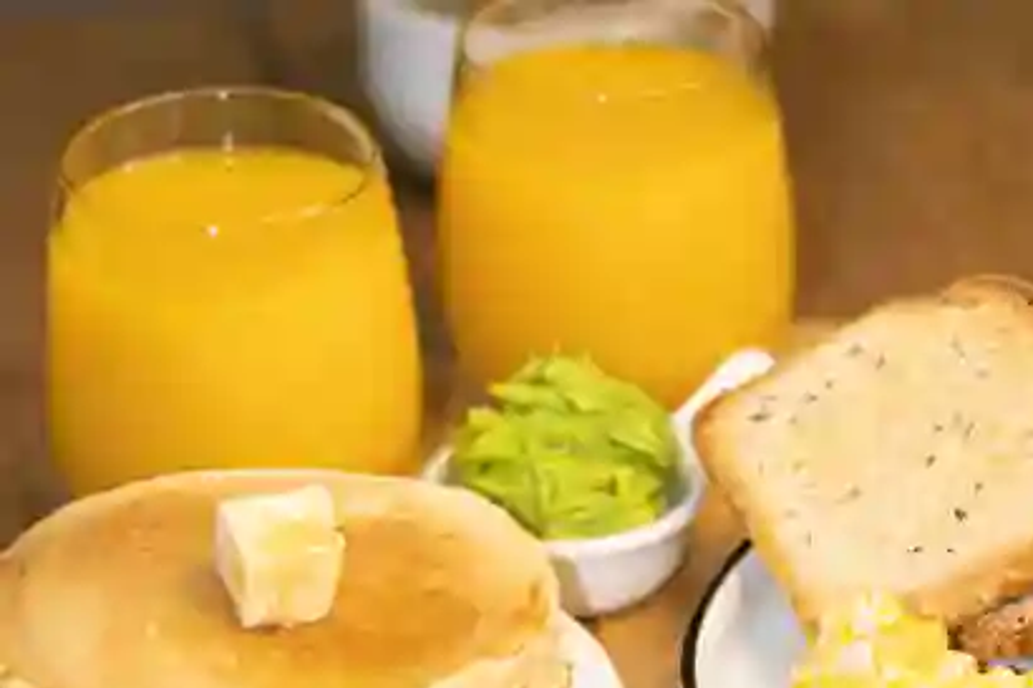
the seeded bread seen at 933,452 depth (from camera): 1.016 meters.
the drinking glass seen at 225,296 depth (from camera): 1.006 meters.
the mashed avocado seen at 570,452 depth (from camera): 1.031 meters.
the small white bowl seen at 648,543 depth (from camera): 1.029 meters.
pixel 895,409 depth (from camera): 1.026 meters.
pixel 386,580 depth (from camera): 0.942 meters.
